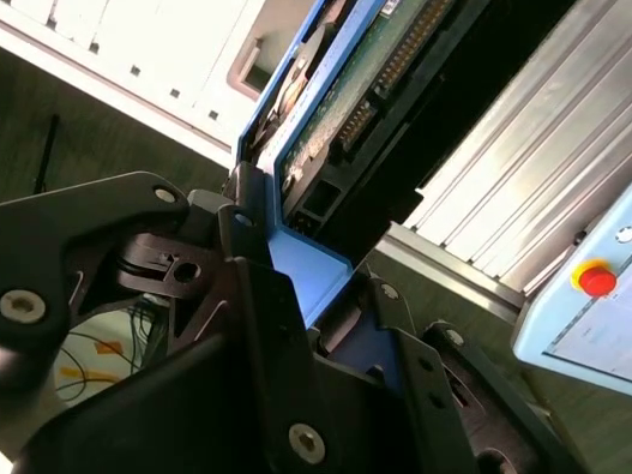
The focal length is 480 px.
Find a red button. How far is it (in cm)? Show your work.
Position in the image: (595, 279)
Edges: (581, 291), (609, 263)
Size in the image = sqrt((609 - 581)^2 + (291 - 263)^2) = 40 px
True size ≈ 3.8 cm
Distance from the camera = focal length * true size / size in the image = 480 * 3.8 / 40 = 45.6 cm
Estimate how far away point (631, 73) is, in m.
0.409
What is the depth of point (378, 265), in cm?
148.0
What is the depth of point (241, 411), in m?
0.072
